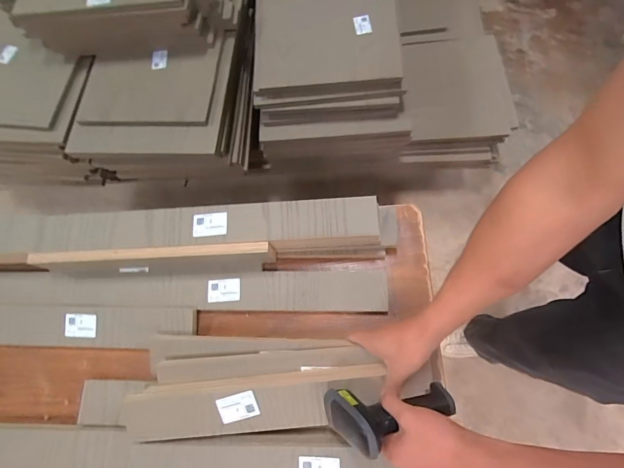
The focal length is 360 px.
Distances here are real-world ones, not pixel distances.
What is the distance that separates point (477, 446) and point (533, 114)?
1.339 meters

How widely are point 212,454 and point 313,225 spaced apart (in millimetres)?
387

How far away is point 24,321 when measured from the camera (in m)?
0.661

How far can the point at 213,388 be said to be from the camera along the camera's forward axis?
1.829ft

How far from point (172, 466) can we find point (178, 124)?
2.366 feet

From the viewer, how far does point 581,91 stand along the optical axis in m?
1.339

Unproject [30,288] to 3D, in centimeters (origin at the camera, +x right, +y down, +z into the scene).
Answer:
(-53.4, 10.3, 67.9)

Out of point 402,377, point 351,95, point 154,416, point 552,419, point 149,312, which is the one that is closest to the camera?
point 402,377

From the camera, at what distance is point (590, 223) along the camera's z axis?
1.120 ft

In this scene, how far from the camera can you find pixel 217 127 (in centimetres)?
87.9

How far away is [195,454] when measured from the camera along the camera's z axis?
21.35 inches

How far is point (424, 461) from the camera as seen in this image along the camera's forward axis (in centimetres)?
41.9

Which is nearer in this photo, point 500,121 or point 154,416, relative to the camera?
point 154,416

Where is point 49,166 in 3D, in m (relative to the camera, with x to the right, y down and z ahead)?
(-0.734, -0.188, 0.997)

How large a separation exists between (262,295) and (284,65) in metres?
0.833

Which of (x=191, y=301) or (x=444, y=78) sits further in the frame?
(x=444, y=78)

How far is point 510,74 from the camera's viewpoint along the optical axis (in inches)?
54.63

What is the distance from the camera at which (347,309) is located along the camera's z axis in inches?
24.81

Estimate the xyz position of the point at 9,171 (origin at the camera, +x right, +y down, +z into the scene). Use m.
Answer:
(-0.885, -0.183, 1.045)

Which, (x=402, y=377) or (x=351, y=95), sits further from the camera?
(x=351, y=95)

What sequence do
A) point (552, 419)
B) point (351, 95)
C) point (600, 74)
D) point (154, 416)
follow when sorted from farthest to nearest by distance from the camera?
point (600, 74) → point (552, 419) → point (351, 95) → point (154, 416)

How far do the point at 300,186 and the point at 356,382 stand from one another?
1022 mm

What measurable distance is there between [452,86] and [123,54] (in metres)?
0.947
